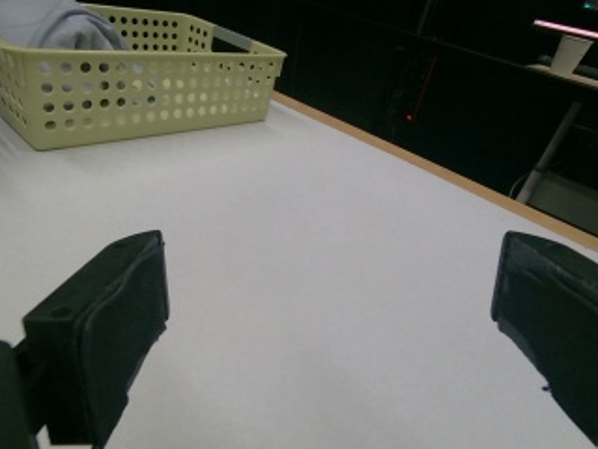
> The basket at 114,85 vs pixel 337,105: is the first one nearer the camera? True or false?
true
